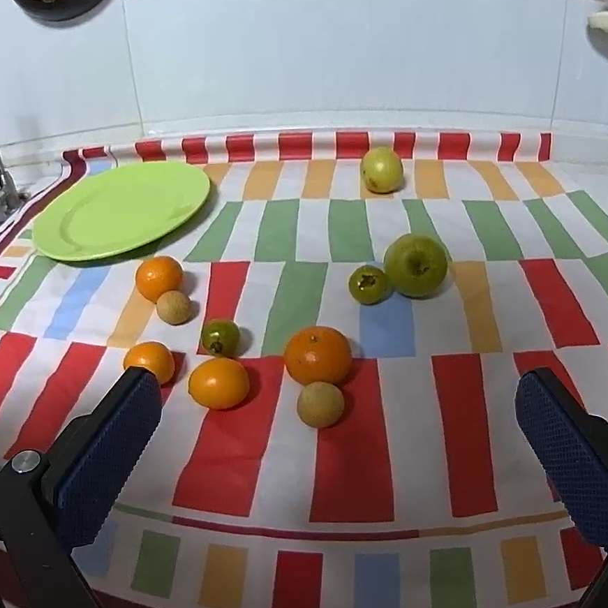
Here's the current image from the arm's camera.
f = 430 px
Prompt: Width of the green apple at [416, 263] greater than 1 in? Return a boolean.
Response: True

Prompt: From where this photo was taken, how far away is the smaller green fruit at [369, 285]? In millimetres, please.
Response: From the lens, the smaller green fruit at [369, 285] is about 320 mm away.

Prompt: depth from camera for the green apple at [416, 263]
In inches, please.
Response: The range from the camera to the green apple at [416, 263] is 12.6 in.

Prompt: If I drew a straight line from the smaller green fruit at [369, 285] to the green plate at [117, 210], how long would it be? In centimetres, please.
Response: The smaller green fruit at [369, 285] and the green plate at [117, 210] sit about 32.5 cm from each other.

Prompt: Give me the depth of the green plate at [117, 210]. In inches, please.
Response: The z-distance from the camera to the green plate at [117, 210] is 18.1 in.

